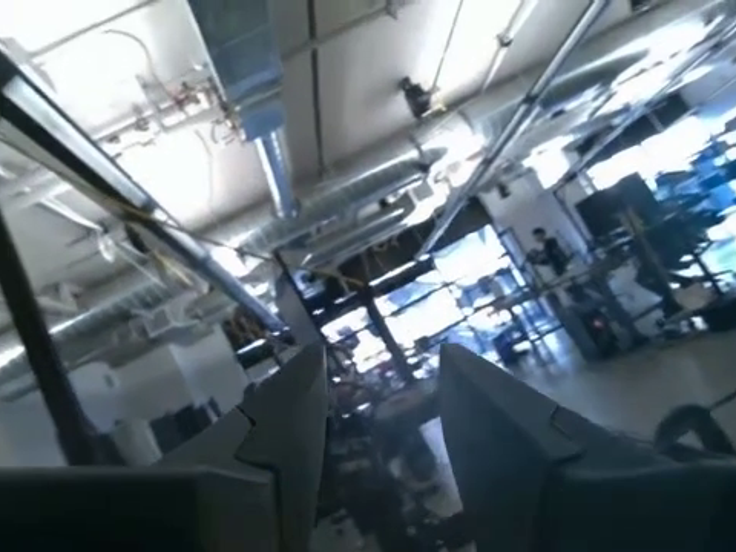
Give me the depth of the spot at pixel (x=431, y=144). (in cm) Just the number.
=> 414
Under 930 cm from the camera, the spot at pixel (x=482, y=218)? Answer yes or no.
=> yes
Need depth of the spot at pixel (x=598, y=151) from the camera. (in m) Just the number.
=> 4.51
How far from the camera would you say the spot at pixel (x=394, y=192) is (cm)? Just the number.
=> 434
